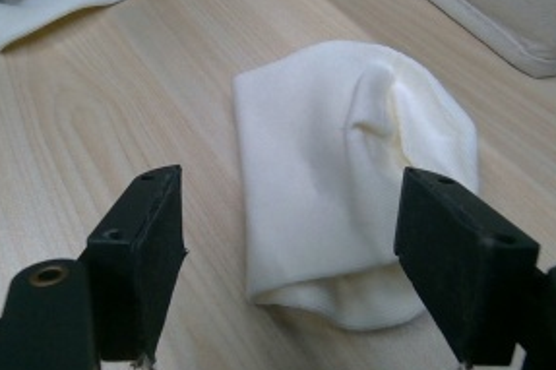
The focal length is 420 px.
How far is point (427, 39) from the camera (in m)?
0.186
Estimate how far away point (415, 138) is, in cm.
13.9
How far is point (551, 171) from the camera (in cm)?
15.1
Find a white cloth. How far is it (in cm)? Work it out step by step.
Location: (347, 115)
Edges: (350, 42), (368, 328)
Size in the image = √((368 - 350)² + (328 - 42)²) = 287 px
True size ≈ 9.6 cm
Distance from the camera = focal length × true size / size in the image = 420 × 9.6 / 287 = 14.0 cm
